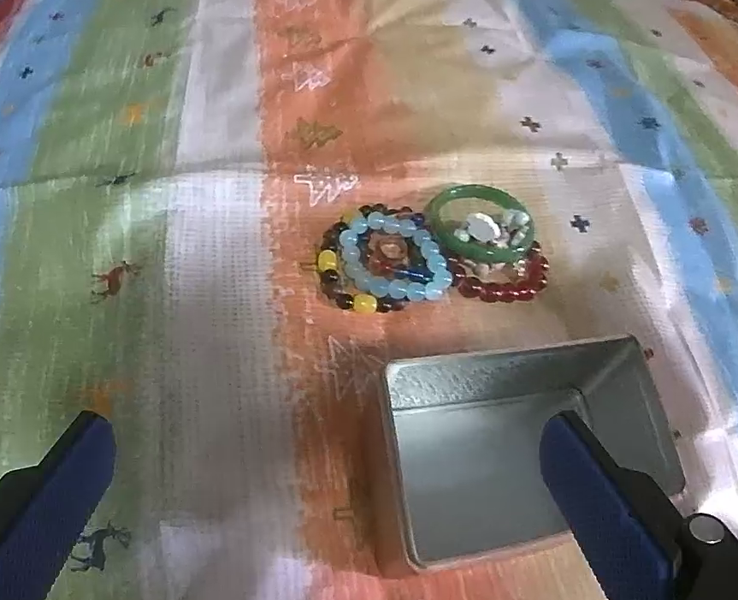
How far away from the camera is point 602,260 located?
355 millimetres

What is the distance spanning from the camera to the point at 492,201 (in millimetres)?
376

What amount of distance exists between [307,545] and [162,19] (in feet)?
1.585

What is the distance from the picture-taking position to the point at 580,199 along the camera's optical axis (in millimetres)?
383

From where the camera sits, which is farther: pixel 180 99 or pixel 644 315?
pixel 180 99

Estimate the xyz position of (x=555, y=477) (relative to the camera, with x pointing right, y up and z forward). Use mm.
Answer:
(41, -39, 105)

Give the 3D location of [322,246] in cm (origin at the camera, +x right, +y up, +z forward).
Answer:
(-2.9, 3.4, 32.9)

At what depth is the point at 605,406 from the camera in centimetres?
27.1

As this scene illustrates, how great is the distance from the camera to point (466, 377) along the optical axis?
0.818ft

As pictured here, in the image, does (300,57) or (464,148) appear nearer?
(464,148)

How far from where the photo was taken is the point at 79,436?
0.092 metres

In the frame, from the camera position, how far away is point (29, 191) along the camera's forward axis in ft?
1.029

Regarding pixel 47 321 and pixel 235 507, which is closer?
pixel 235 507

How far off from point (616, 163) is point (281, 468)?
34.9 centimetres

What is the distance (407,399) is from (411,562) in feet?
0.307

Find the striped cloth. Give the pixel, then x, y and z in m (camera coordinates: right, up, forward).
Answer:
(113, 239), at (-0.162, 0.038, 0.305)

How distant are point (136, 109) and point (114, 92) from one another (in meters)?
0.036

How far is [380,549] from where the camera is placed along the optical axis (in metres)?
0.233
